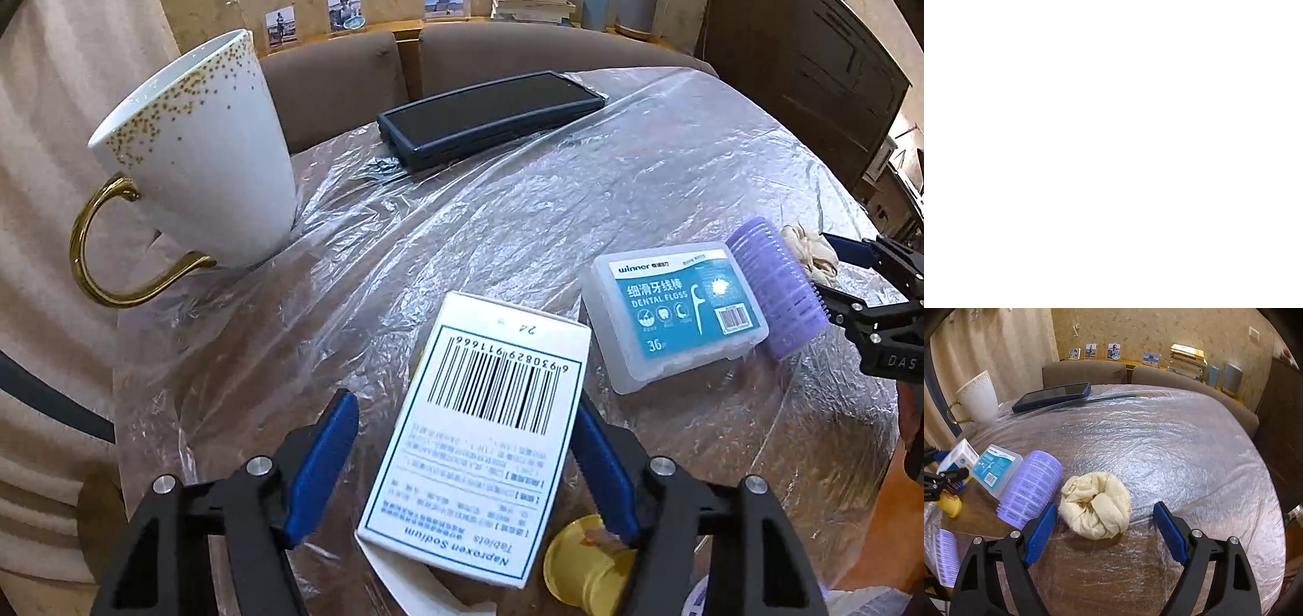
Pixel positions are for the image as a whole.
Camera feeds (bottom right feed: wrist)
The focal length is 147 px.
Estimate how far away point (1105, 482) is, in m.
0.112
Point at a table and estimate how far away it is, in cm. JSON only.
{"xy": [1161, 449], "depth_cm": 16.7}
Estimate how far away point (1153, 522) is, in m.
0.117
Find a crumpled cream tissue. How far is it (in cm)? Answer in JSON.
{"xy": [1096, 510], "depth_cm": 9.9}
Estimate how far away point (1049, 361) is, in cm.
119.9
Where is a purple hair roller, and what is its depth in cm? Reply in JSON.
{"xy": [1033, 485], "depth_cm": 11.1}
